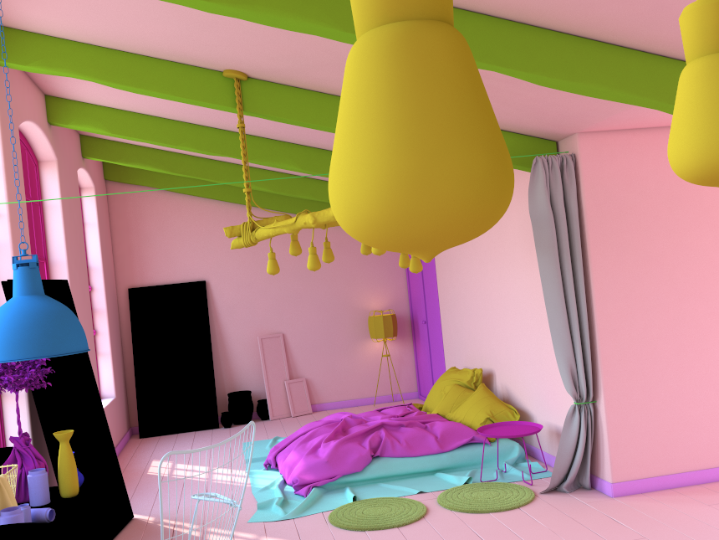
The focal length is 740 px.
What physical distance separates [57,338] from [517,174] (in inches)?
194

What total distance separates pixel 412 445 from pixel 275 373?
14.6ft

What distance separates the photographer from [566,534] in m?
5.20

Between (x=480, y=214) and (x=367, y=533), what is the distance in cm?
561

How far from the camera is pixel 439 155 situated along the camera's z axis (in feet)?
1.19

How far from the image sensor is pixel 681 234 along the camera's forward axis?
613 cm

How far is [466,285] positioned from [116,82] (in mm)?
4888

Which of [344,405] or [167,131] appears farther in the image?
[344,405]

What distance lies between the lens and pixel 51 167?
780 centimetres

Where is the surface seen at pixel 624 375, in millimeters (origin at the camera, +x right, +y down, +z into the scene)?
(2131, 849, 5990)

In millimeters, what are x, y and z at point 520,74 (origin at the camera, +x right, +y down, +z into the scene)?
(891, -1083, 4153)

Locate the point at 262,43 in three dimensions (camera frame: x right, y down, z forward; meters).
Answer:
(-0.66, -1.54, 5.07)

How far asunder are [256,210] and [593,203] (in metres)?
6.53

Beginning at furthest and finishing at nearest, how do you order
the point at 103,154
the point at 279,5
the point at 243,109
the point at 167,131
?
the point at 103,154 → the point at 167,131 → the point at 243,109 → the point at 279,5

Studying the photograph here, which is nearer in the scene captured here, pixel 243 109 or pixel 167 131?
pixel 243 109

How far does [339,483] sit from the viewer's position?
22.9 feet

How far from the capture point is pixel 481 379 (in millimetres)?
8367

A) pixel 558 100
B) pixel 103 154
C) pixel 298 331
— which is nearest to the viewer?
pixel 558 100

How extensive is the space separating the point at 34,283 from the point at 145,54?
268cm

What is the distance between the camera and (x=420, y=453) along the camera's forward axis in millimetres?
7165

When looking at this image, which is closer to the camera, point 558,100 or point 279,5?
point 279,5

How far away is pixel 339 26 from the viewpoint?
394 centimetres

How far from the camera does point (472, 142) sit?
37cm
